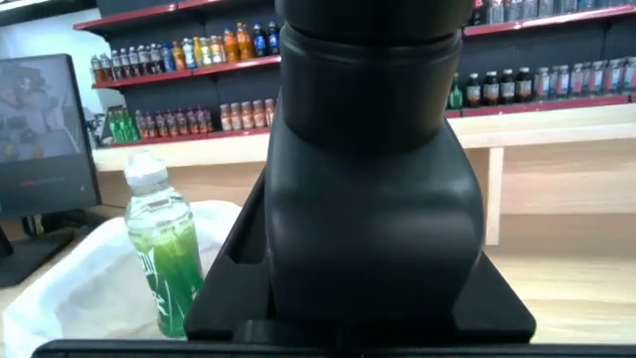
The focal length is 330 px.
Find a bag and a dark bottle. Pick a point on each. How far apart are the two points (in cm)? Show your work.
Bag: at (89, 301), depth ≈ 33.1 cm
Dark bottle: at (507, 84), depth ≈ 180.1 cm
Difference in the image plane ≈ 145.7 cm
Depth difference = 180.1 - 33.1 = 147.0 cm
Straight-line distance = √(difference in the image plane² + depth difference²) = √(145.7² + 147.0²) = 207.0 cm
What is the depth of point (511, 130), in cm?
43.2
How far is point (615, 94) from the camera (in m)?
1.67
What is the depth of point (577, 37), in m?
1.82
